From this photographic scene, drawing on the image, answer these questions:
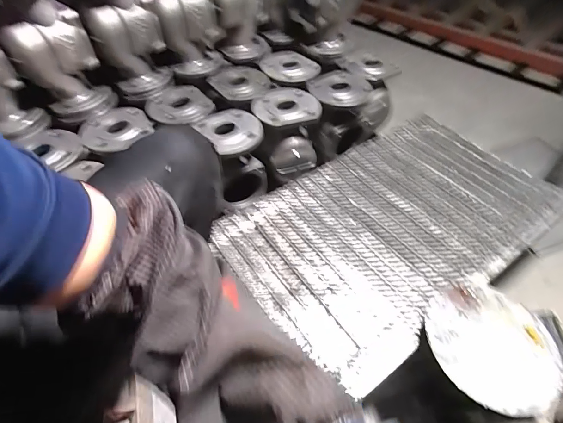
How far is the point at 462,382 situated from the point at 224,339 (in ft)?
1.257

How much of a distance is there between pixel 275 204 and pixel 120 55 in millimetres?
520

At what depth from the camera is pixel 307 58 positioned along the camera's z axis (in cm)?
86.7

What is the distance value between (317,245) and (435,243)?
0.221 meters

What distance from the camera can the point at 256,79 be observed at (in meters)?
0.865

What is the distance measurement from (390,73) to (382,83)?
2.9cm

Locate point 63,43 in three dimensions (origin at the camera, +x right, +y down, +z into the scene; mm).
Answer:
(-445, -342, 666)

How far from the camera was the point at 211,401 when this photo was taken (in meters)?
0.203

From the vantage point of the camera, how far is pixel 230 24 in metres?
0.884

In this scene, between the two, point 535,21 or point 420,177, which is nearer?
point 420,177

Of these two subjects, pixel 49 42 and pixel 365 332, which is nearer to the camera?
pixel 365 332

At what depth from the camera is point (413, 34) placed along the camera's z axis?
1.457 m

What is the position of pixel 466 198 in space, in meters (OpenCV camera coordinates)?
(0.385, -0.027, 0.680)

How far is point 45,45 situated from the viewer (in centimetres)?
65.2

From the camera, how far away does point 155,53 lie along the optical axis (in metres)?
0.792

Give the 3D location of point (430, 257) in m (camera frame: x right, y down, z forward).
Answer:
(0.270, 0.084, 0.593)

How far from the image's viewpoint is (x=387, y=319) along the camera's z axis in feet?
1.691

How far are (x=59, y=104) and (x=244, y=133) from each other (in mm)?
443

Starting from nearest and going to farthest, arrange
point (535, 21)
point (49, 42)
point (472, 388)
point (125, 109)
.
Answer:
point (472, 388) < point (49, 42) < point (125, 109) < point (535, 21)

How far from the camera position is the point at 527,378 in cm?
42.2

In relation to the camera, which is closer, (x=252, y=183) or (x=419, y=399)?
(x=419, y=399)

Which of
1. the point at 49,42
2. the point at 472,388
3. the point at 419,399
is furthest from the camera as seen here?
the point at 49,42

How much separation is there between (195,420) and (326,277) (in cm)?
39.4
